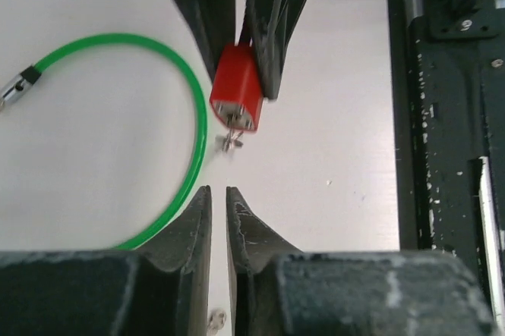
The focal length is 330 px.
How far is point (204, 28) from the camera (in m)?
0.14
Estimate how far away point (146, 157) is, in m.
0.40
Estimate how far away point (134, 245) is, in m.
0.37
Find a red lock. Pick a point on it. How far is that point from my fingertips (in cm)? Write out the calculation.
Where the fingertips would meet: pixel (218, 194), depth ≈ 14.9 cm
Red lock: pixel (237, 93), depth ≈ 14.0 cm
Forward = object depth - fingertip depth = 14.0 - 14.9 = -0.9 cm
Right of the fingertips ≈ 0.8 cm
Down from the fingertips ≈ -4.4 cm
Distance = √(forward² + right² + down²) = √((-0.9)² + 0.8² + (-4.4)²) = 4.6 cm
